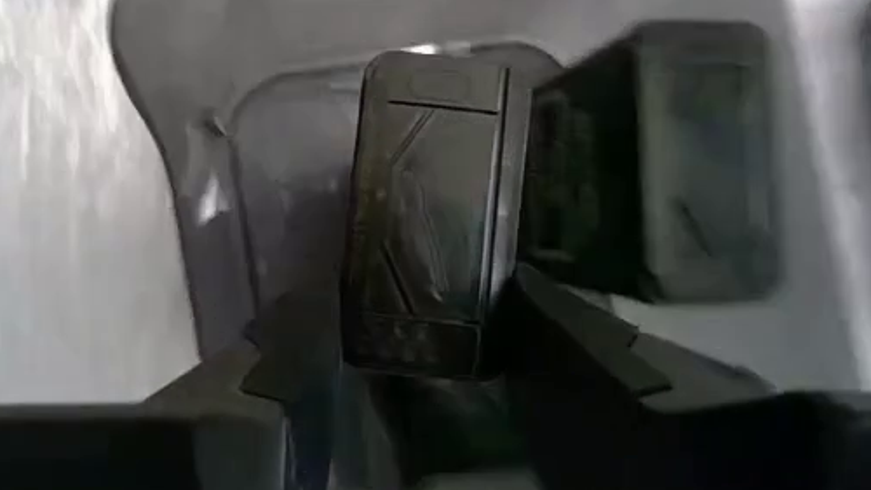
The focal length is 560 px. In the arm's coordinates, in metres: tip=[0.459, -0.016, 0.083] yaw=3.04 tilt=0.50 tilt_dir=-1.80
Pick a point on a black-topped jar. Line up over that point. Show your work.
Black-topped jar: pixel (429, 204)
Going straight down, the gripper lands at: (419, 285)
Gap right in the image ≈ 0.000 m
Gap up in the image ≈ 0.014 m
Image right, in the arm's axes = (cos(yaw), sin(yaw)) = (cos(3.04), sin(3.04)) = (-0.995, 0.101)
Image up, in the arm's axes = (-sin(yaw), cos(yaw)) = (-0.101, -0.995)
Move = gap right * image right + gap up * image up = 0.000 * (-0.995, 0.101) + 0.014 * (-0.101, -0.995) = (-0.001, -0.014) m
New position = tip + move = (0.459, -0.016) + (-0.001, -0.014) = (0.458, -0.030) m
Length of the move = sqrt((-0.001)^2 + (-0.014)^2) = 0.014 m
Lined up before moving (within 0.02 m)? 0.014 < 0.02, so yes
